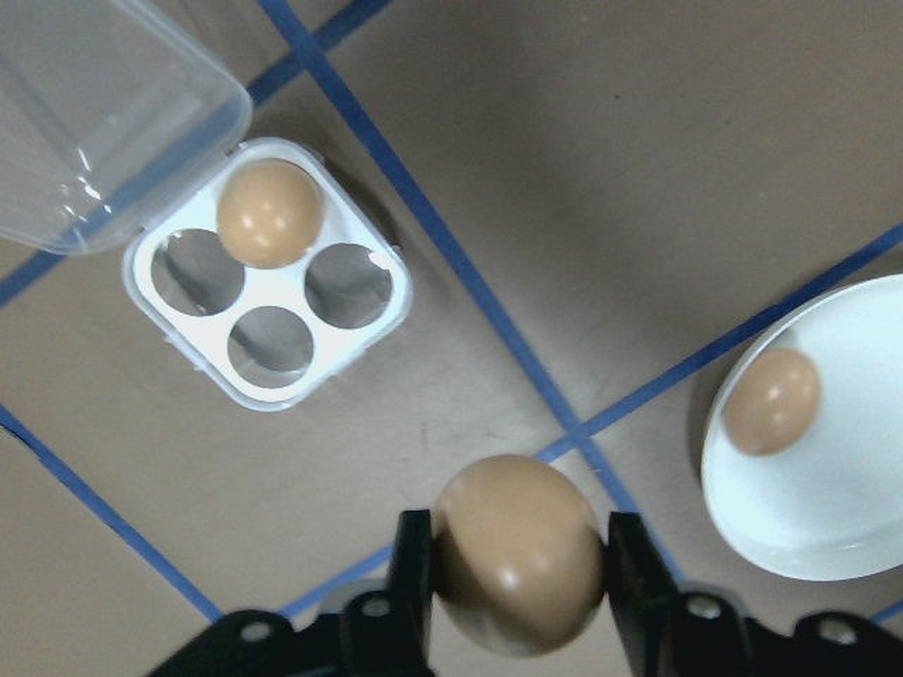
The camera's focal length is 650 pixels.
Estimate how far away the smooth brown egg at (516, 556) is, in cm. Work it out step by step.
Actual size: about 3.6 cm
Endpoints: (438, 560), (602, 552)
Apparent size = sqrt((602 - 438)^2 + (560 - 552)^2) = 164 px
Depth = focal length * actual size / apparent size = 650 * 3.6 / 164 = 14.3 cm
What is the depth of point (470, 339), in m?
0.337
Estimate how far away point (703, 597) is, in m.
0.111
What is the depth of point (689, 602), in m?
0.111
